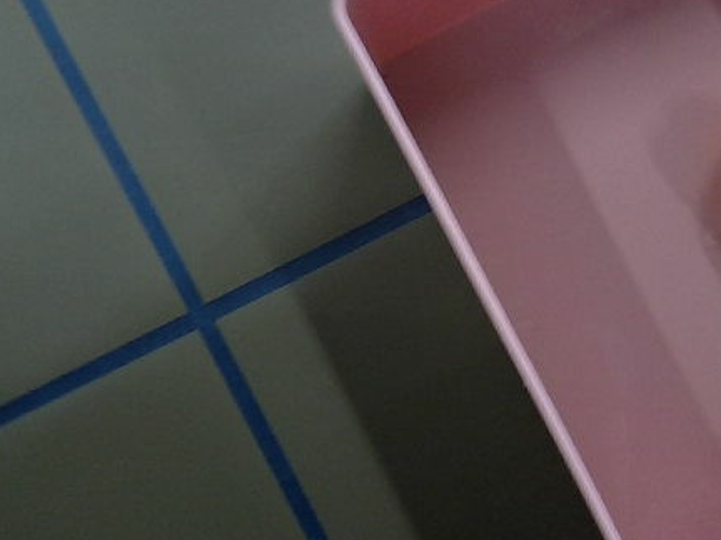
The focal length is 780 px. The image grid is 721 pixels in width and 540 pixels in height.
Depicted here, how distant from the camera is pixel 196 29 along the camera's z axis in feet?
1.295

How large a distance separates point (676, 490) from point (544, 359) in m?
0.093

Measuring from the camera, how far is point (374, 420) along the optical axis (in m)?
0.394

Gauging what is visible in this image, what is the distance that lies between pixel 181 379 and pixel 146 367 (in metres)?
0.019

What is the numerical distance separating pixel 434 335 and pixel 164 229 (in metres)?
0.148

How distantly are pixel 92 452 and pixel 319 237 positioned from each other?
16.3 cm

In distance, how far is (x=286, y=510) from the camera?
1.301 ft

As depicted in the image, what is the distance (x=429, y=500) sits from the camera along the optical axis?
39.3 centimetres

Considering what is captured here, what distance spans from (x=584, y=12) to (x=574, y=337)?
0.159 metres

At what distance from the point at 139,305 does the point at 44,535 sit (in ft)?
0.432

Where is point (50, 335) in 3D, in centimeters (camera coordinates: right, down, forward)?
(-16.0, 3.4, 40.1)

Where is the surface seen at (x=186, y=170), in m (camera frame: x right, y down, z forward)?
(-0.089, -0.051, 0.396)

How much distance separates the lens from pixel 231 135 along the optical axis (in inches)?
15.55

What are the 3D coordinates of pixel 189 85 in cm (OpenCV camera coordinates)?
(-8.7, -9.3, 39.6)

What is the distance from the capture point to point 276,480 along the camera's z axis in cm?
39.7

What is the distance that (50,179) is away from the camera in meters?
0.400

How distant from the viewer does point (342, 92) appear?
39.2 cm

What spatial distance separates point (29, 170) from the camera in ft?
1.314
